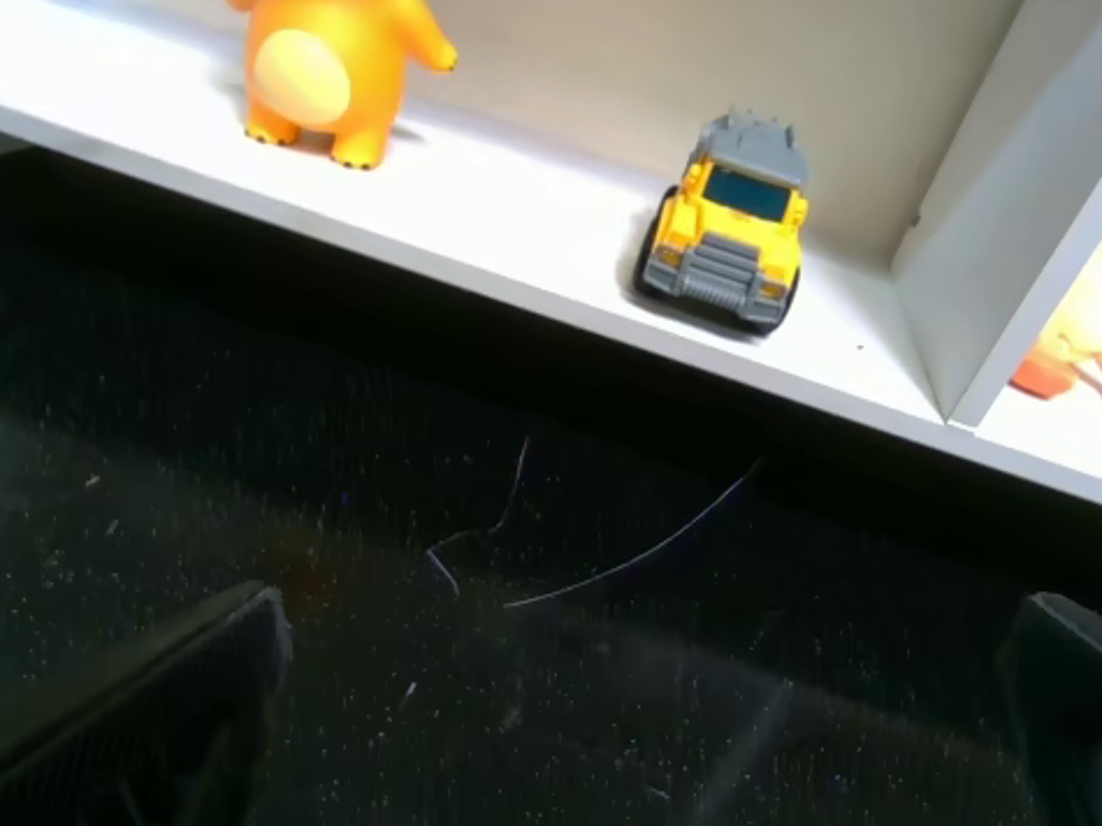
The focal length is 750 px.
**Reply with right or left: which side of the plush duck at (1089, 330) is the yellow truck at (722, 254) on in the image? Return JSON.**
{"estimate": "left"}

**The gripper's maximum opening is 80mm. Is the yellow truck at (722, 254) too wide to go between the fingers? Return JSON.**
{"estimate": false}

